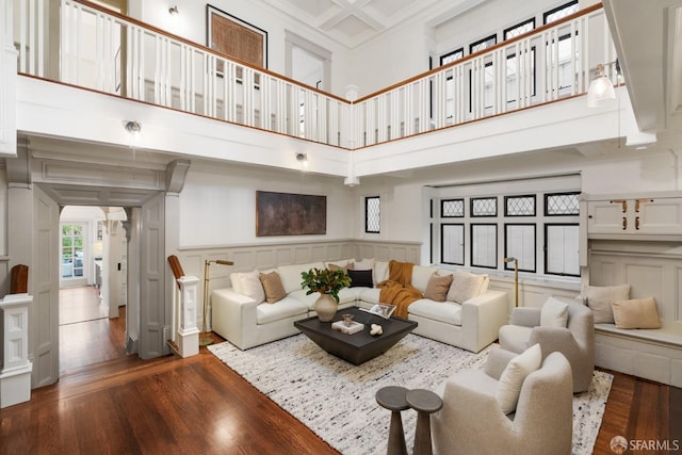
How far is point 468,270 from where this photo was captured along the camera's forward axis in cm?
539

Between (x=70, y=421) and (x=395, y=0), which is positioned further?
(x=395, y=0)

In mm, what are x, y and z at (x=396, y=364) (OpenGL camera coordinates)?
(616, -1513, -3525)

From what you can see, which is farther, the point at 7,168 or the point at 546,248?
the point at 546,248

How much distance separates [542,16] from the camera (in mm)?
4914

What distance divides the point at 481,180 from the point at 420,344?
106 inches

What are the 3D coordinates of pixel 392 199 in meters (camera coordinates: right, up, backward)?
(0.99, 0.53, -6.11)

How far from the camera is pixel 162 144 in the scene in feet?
11.2

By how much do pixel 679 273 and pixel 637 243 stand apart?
0.45 metres

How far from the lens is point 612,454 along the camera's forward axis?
2.17 m

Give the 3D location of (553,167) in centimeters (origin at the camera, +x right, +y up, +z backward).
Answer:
(282, 79, -425)

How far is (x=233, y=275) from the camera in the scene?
458 centimetres

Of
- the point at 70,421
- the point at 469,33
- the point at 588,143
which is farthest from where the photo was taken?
the point at 469,33

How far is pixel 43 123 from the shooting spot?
2766mm

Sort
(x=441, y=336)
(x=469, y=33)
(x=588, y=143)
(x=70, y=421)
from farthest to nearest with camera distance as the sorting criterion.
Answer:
(x=469, y=33) > (x=441, y=336) > (x=588, y=143) > (x=70, y=421)

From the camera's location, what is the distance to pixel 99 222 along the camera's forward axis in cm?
1005

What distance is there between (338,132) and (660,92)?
4.19m

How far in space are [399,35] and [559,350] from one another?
5.94 meters

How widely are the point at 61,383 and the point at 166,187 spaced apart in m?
2.52

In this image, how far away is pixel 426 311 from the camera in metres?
4.31

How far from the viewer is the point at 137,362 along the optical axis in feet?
13.9

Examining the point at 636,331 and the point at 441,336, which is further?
the point at 441,336

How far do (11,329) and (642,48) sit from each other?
4978 mm
